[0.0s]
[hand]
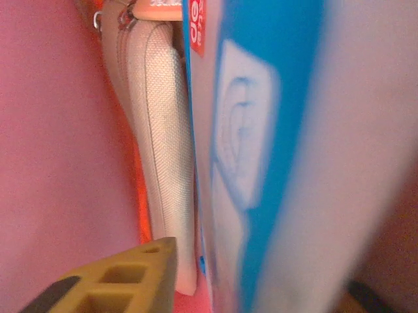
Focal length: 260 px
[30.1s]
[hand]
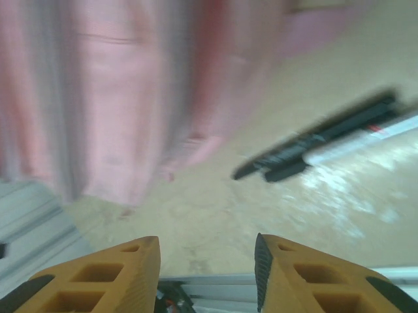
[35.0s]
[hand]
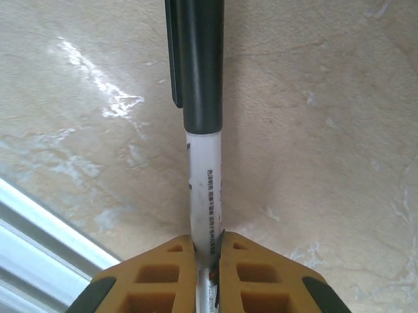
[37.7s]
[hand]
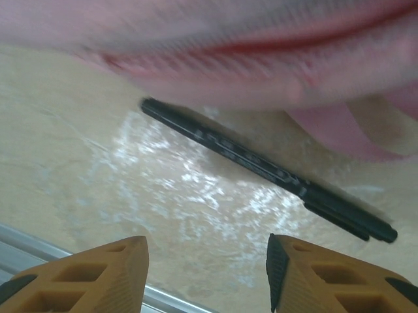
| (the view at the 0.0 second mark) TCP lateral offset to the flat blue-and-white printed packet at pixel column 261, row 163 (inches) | 0.6 right |
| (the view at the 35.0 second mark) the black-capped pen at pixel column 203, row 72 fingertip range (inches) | 2.4 |
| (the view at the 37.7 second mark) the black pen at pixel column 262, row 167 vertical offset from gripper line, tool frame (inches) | 0.4 up |
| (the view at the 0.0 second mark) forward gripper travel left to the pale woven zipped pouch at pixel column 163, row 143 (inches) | 2.2 |
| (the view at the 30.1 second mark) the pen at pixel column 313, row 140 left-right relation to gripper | right |
